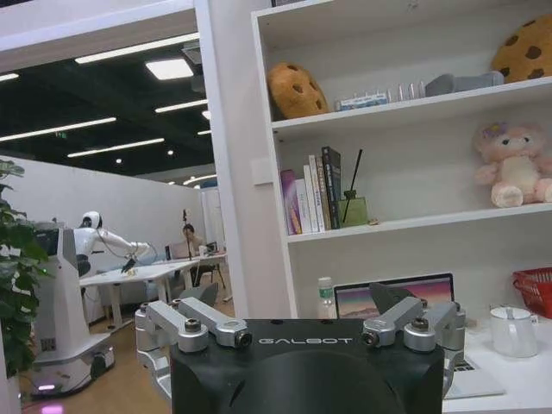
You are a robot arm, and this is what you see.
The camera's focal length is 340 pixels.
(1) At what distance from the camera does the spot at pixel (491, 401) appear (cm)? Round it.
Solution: 66 centimeters
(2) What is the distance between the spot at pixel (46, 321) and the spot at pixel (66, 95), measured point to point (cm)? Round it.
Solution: 473 centimeters
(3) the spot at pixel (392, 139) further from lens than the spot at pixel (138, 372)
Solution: no
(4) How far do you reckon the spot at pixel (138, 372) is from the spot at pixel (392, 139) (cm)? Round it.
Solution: 279 centimeters
